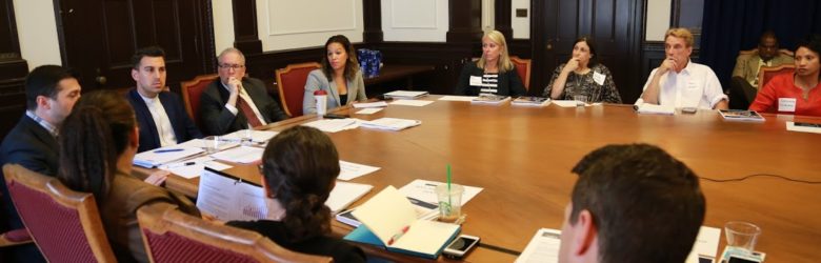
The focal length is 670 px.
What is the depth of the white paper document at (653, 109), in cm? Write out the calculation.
Opposite edges: (636, 108), (675, 109)
True size ~ 21.1 cm
Size in pixels = sqrt((675 - 636)**2 + (109 - 108)**2) = 39 px
Distance = focal length * true size / size in pixels = 670 * 21.1 / 39 = 362.5 cm
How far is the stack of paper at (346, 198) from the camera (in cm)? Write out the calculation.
Opposite edges: (332, 213), (371, 185)
True size ~ 15.3 cm
Size in pixels = sqrt((371 - 332)**2 + (213 - 185)**2) = 48 px
Distance = focal length * true size / size in pixels = 670 * 15.3 / 48 = 213.6 cm
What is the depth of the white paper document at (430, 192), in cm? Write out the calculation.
Opposite edges: (400, 187), (474, 197)
True size ~ 24.1 cm
Size in pixels = sqrt((474 - 400)**2 + (197 - 187)**2) = 75 px
Distance = focal length * true size / size in pixels = 670 * 24.1 / 75 = 215.3 cm
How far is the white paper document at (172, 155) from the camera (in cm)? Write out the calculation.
Opposite edges: (133, 164), (199, 147)
True size ~ 27.5 cm
Size in pixels = sqrt((199 - 133)**2 + (164 - 147)**2) = 68 px
Distance = focal length * true size / size in pixels = 670 * 27.5 / 68 = 271.0 cm
